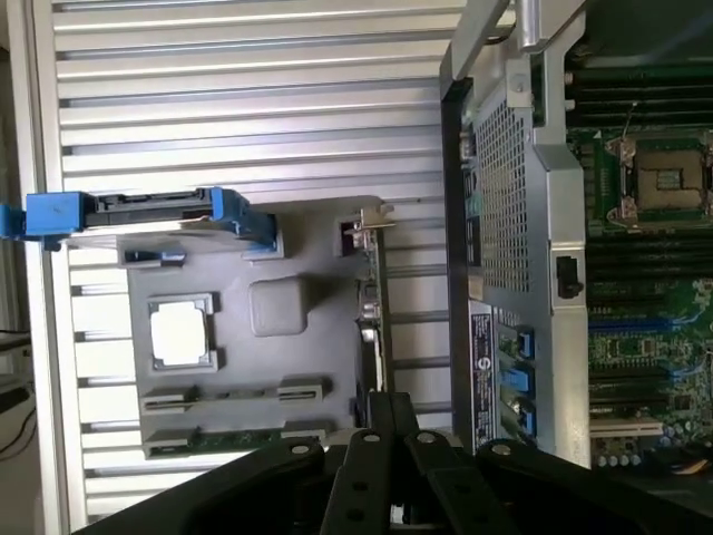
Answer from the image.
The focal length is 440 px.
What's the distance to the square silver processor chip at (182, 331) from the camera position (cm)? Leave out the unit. 35.3
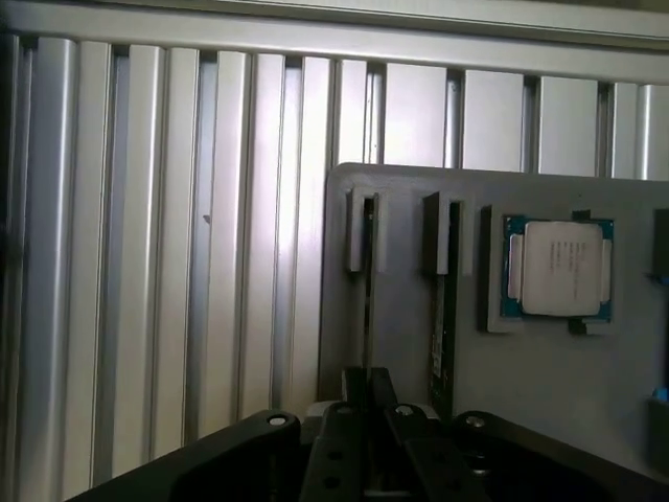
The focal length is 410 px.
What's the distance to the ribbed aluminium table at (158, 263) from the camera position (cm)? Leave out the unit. 19.1
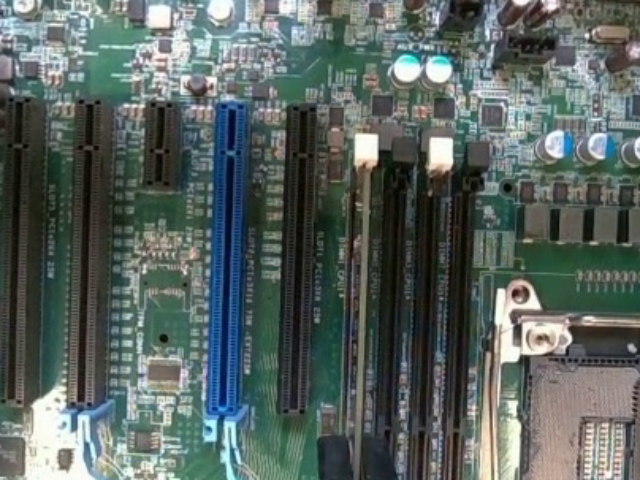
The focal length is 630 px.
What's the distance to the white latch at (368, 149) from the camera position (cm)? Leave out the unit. 17.2
